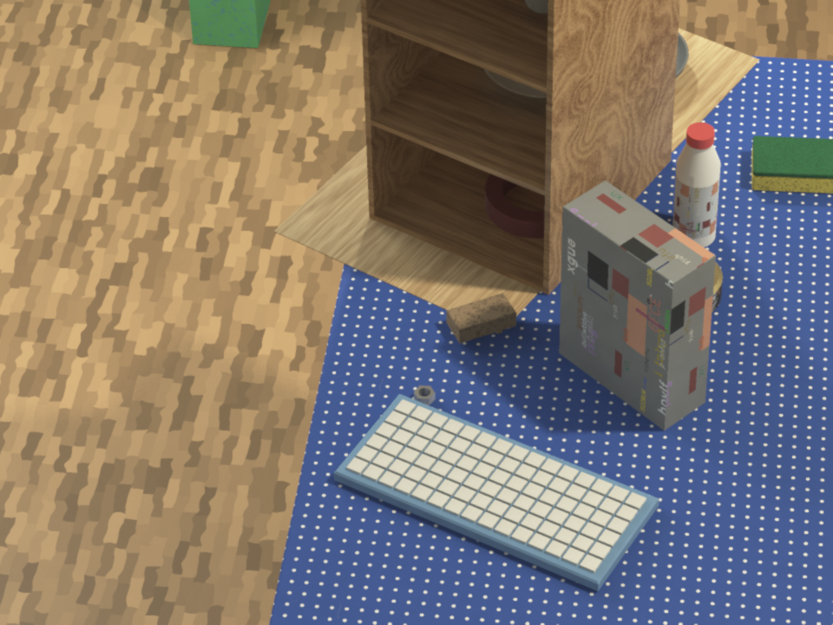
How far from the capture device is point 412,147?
3.174 metres

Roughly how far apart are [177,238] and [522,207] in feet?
4.861

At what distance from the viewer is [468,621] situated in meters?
2.737

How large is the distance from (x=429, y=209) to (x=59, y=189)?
160.4 cm

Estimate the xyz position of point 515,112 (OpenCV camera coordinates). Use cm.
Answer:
(10.7, -21.6, 306.8)

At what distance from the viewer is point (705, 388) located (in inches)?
115.38

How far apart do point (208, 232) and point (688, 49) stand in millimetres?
1417

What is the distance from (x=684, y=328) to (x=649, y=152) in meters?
0.380

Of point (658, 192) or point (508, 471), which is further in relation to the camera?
point (658, 192)

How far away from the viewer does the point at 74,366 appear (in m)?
4.346

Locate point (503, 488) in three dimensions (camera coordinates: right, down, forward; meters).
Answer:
(0.087, 0.175, 2.840)

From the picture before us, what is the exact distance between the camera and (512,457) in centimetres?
287.2

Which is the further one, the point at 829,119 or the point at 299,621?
the point at 829,119

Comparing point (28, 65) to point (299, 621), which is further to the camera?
point (28, 65)

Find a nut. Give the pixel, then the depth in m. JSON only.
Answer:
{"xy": [424, 391], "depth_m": 2.959}

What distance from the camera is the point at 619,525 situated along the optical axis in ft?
9.188

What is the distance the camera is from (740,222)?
10.334 feet

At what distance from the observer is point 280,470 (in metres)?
4.179
